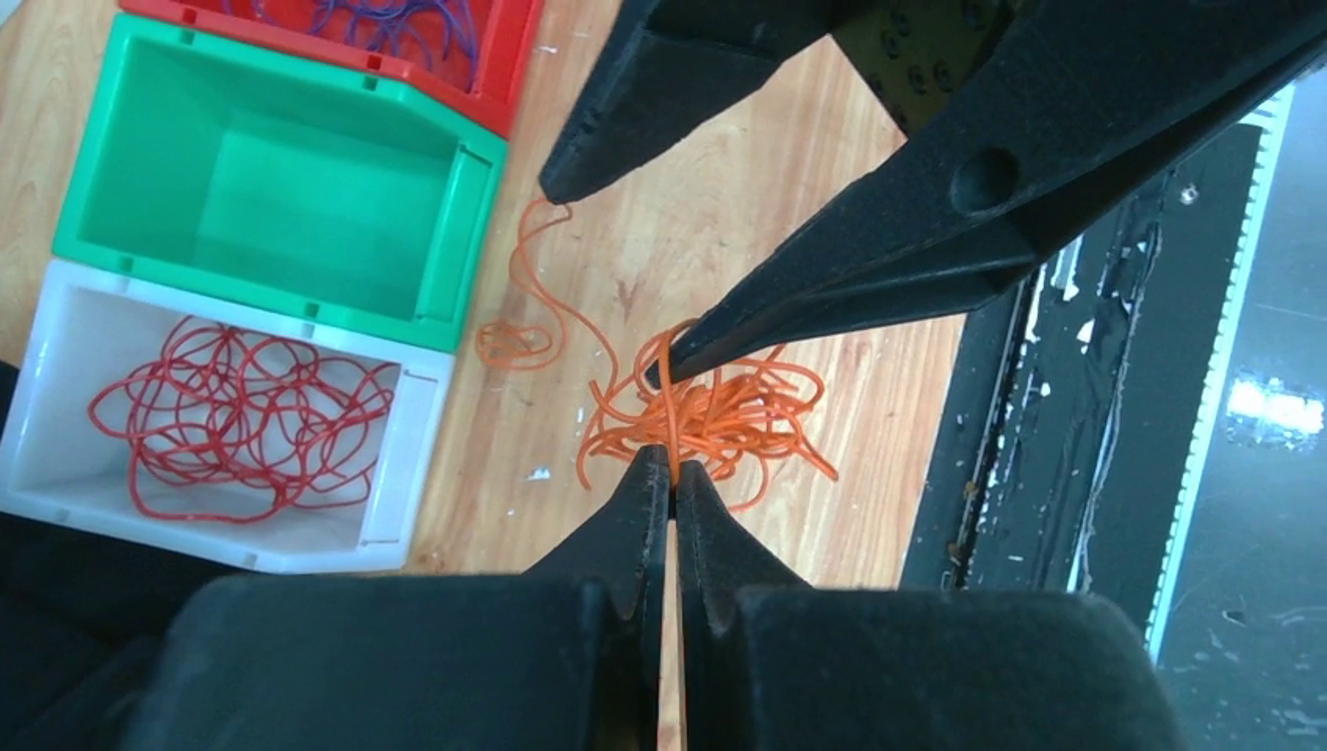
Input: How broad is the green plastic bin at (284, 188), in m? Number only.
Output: 0.120
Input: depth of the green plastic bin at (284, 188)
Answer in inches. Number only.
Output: 15.4
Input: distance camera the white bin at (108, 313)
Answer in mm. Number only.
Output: 335
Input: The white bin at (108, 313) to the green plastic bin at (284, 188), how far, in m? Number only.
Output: 0.112
